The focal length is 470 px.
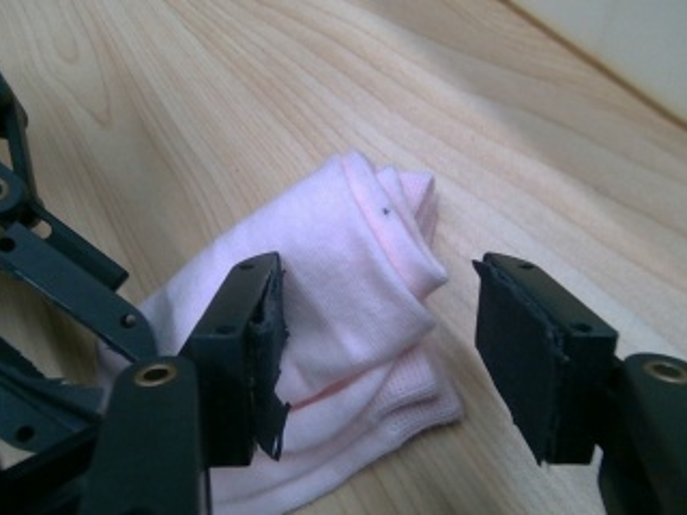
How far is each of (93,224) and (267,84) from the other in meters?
0.080

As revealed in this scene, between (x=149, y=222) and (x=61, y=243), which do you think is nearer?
(x=61, y=243)

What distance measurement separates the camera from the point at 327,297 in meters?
0.091

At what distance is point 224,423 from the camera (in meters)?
0.062

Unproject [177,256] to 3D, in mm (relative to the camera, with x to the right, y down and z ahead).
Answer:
(-51, 0, 142)

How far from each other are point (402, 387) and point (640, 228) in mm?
80

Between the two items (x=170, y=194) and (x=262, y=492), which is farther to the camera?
(x=170, y=194)

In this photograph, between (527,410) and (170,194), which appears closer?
(527,410)

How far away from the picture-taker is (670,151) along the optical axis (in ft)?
0.452

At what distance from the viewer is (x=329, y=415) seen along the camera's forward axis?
104 millimetres

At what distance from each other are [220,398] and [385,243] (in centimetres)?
4.2

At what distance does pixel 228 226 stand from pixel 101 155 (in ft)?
0.210

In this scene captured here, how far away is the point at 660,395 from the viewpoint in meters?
0.059

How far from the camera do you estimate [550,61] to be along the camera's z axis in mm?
162

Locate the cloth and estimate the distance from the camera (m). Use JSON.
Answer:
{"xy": [348, 322], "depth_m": 0.102}

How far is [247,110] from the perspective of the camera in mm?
170

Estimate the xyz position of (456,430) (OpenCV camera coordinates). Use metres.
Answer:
(0.026, 0.040, 0.108)

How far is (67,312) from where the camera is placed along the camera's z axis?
97mm
